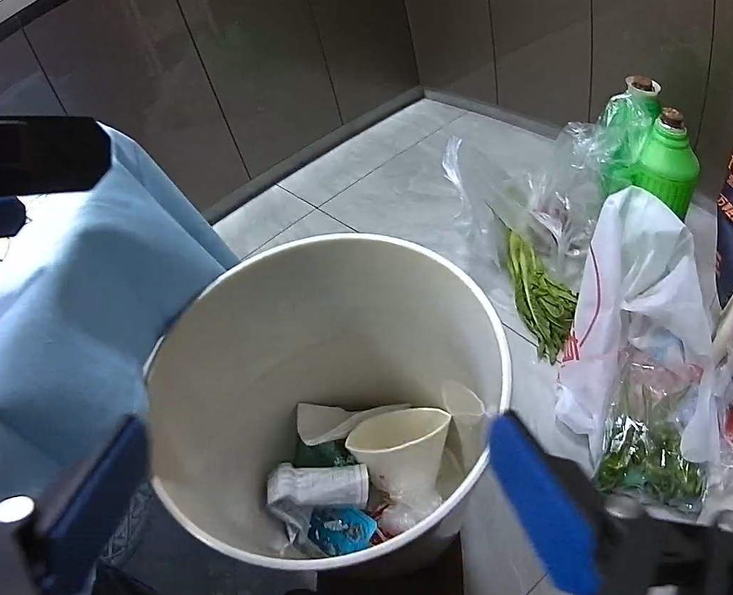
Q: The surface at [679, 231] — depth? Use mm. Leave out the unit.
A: 508
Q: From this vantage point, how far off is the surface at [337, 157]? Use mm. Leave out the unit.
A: 1251
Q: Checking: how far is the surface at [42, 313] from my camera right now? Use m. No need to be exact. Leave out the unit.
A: 0.15
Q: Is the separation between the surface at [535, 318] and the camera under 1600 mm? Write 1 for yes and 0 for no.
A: 1
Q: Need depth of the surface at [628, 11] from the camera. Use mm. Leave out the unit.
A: 688
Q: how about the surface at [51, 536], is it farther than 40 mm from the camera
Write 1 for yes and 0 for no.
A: 1
